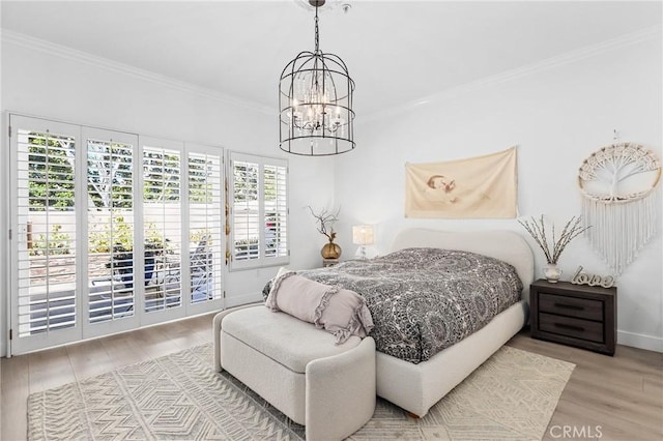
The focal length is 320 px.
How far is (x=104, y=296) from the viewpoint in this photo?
3.17 meters

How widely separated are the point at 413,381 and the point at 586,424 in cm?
100

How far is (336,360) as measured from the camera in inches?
66.3

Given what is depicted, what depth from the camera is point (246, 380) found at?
2129 mm

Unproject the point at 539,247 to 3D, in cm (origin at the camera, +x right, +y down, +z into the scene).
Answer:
(217, 29, 338)

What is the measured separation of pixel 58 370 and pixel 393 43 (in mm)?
3873

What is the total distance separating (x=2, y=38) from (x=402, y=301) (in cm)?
387

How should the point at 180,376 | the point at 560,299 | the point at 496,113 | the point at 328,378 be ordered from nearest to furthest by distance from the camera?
the point at 328,378 → the point at 180,376 → the point at 560,299 → the point at 496,113

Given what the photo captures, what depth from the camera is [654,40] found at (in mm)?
2766

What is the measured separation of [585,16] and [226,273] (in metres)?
4.35

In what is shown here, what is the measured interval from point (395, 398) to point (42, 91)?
383 centimetres

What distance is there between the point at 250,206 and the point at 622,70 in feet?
13.5

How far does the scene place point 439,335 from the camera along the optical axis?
1.98m

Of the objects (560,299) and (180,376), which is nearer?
(180,376)

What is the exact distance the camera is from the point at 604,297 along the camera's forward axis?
2.65 meters

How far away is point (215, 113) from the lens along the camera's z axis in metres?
4.07

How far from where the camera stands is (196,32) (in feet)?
8.93

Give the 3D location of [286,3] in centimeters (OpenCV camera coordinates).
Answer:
(-33, -158, 236)

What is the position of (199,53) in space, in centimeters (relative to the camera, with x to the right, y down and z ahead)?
(-125, -158, 306)

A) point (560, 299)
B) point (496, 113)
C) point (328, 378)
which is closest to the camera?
point (328, 378)

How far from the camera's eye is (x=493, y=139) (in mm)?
3705

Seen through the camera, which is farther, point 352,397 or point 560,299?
point 560,299

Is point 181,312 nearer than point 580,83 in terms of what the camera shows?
No
